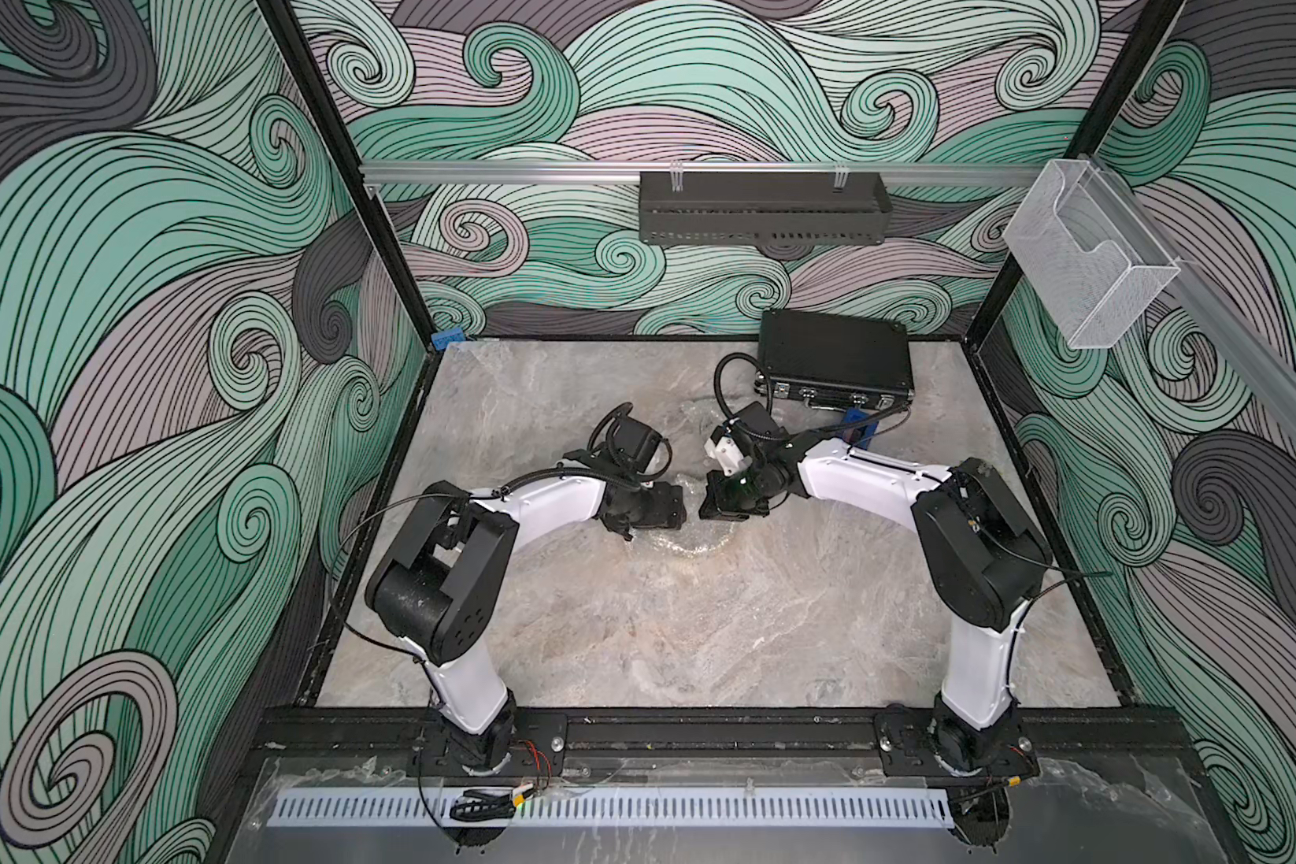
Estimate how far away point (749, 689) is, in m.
0.799
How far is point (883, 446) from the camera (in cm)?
106.7
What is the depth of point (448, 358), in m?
1.211
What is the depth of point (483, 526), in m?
0.485
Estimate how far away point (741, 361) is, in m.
0.879
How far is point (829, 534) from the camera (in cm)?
94.8
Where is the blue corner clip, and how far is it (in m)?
(441, 339), 1.245 m
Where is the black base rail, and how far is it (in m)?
(410, 728), 0.760 m
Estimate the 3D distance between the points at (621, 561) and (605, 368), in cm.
42.6
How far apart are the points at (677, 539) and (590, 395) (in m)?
0.385
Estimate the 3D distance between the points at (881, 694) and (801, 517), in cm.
28.2
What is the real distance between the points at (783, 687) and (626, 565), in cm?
29.1
